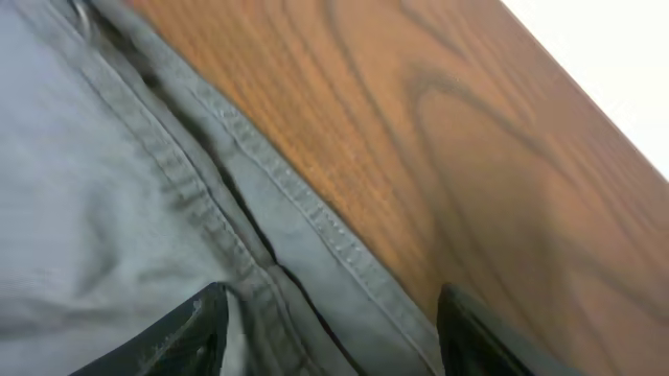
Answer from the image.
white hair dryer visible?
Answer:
No
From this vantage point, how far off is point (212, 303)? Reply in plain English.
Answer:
Depth: 82 millimetres.
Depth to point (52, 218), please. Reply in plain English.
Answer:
121 millimetres, roughly.
